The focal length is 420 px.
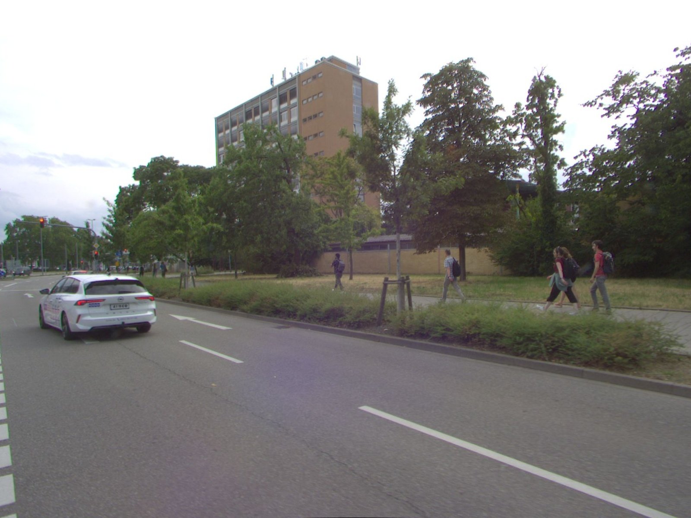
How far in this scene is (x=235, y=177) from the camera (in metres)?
31.0

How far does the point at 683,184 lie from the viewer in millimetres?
19520

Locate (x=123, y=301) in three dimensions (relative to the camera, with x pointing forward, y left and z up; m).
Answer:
(9.21, 4.78, -0.90)

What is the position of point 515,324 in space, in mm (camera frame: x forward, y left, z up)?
(6835, -2756, -1027)

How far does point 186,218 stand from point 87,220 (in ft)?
124

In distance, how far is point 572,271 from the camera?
1019cm

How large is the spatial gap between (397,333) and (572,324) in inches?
133

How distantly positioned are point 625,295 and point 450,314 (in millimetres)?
9307

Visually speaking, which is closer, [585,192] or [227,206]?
[585,192]

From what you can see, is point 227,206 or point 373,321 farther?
point 227,206

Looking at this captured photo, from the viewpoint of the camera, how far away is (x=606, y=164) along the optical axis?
20462 millimetres

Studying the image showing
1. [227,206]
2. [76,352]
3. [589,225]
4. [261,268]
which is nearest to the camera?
[76,352]

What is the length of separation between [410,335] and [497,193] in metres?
14.5

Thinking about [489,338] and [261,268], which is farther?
[261,268]

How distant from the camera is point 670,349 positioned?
20.4 feet

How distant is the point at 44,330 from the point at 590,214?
25210mm

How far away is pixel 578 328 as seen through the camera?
6.45m

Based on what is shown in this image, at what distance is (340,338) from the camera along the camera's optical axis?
926cm

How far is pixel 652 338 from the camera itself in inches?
231

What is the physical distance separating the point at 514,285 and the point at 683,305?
816cm

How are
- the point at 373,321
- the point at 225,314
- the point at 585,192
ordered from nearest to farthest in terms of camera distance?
1. the point at 373,321
2. the point at 225,314
3. the point at 585,192

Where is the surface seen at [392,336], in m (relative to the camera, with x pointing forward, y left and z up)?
(8.78, -0.98, -1.55)

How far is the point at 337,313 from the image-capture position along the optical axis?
1080 centimetres
